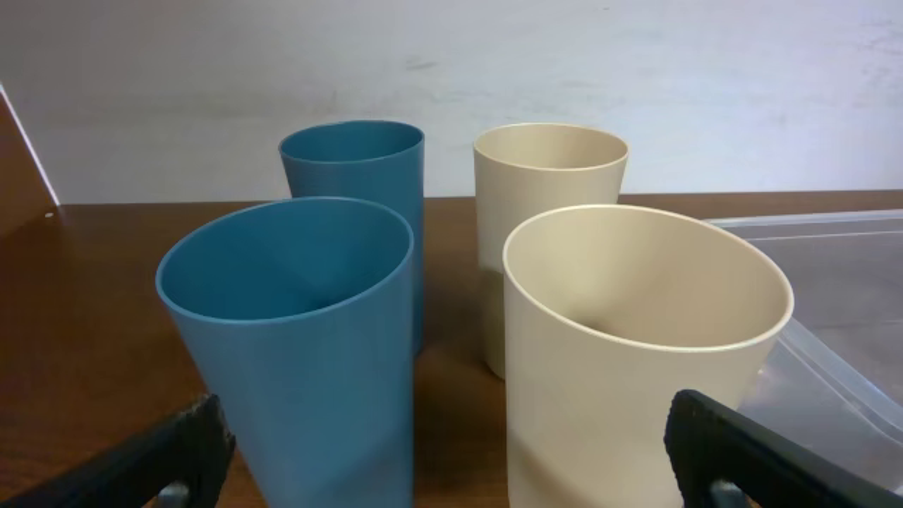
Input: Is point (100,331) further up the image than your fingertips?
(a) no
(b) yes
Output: b
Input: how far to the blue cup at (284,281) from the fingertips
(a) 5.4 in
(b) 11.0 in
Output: a
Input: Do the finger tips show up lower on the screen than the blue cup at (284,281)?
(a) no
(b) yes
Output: b
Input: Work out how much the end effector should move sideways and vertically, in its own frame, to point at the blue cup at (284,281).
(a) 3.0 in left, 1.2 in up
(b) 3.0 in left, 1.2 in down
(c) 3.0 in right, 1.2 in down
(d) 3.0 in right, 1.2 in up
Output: b
